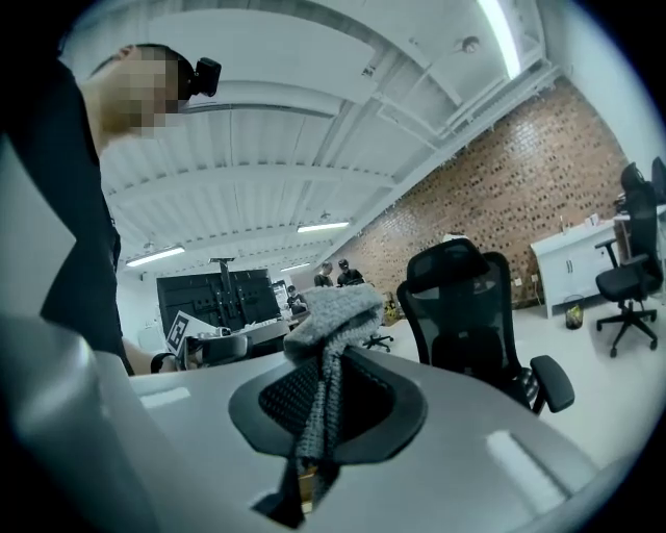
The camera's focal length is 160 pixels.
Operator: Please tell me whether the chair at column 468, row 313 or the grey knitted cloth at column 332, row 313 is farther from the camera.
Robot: The chair
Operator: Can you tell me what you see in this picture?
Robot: A person in a dark top with a head-mounted device stands by a pale table, with office seating, a brick wall and other people in the background.
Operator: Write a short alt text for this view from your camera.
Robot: A fisheye view of a bright office where a grey cloth is held over a table, with a person standing at the left.
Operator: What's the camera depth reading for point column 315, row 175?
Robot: 2.05 meters
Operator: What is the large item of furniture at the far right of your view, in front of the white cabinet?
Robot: A black office chair
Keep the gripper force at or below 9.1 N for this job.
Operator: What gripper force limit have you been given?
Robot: My gripper force limit is 9.1 N.
